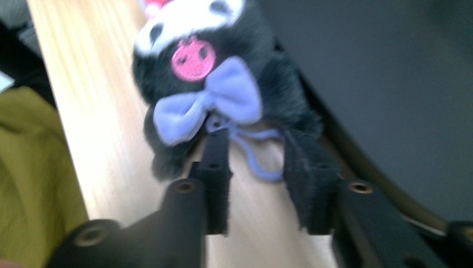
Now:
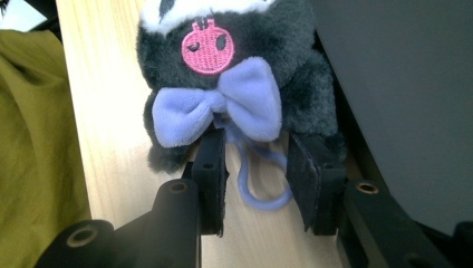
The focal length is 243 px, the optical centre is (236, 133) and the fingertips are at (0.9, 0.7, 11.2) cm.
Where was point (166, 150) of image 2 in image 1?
[168, 154]
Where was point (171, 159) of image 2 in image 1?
[173, 164]
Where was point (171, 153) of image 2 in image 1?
[172, 158]
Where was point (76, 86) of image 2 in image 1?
[67, 119]
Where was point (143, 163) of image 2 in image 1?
[145, 176]
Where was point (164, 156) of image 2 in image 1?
[167, 163]
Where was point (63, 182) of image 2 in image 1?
[54, 225]
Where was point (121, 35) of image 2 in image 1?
[107, 73]
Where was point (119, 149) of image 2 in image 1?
[119, 168]
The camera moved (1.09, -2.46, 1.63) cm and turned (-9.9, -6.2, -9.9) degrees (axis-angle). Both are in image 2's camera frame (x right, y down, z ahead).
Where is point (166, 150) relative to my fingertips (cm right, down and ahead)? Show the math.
In image 1: (168, 154)
Lens distortion: small
Corrected for the turn = (168, 154) rotated by (9.9, 6.2, 9.9) degrees = (196, 103)
Shift in y = 103 − 150 = -47 px
Pixels from centre = 103 − 133 = -30 px
Depth = (focal length × move down − pixels from centre × move ahead) ÷ shift = (243 × (-2.46) − (-30) × 1.63) ÷ (-47) = (-597.78 − (-48.9)) ÷ (-47) = -548.88 ÷ (-47) = 11.7 cm
Right of the camera = (x − centre x) × depth ÷ focal length = (166 − 236) × 11.7 ÷ 243 = -3.4 cm
Down from the camera = (y − centre y) × depth ÷ focal length = (150 − 133) × 11.7 ÷ 243 = 0.8 cm
Offset = (right, down, depth) − fingertips = (-3.4, 0.8, 11.7) − (0.9, 0.7, 11.2) = (-4.3, 0.1, 0.5) cm
Between the fingers? maybe
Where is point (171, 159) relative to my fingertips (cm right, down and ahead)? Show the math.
In image 1: (173, 164)
Lens distortion: small
Corrected for the turn = (173, 164) rotated by (9.9, 6.2, 9.9) degrees = (200, 113)
Shift in y = 113 − 159 = -46 px
Pixels from centre = 113 − 133 = -20 px
Depth = (focal length × move down − pixels from centre × move ahead) ÷ shift = (243 × (-2.46) − (-20) × 1.63) ÷ (-46) = (-597.78 − (-32.6)) ÷ (-46) = -565.18 ÷ (-46) = 12.3 cm
Right of the camera = (x − centre x) × depth ÷ focal length = (171 − 236) × 12.3 ÷ 243 = -3.3 cm
Down from the camera = (y − centre y) × depth ÷ focal length = (159 − 133) × 12.3 ÷ 243 = 1.3 cm
Offset = (right, down, depth) − fingertips = (-3.3, 1.3, 12.3) − (0.9, 0.7, 11.2) = (-4.2, 0.6, 1.1) cm
Between the fingers? maybe
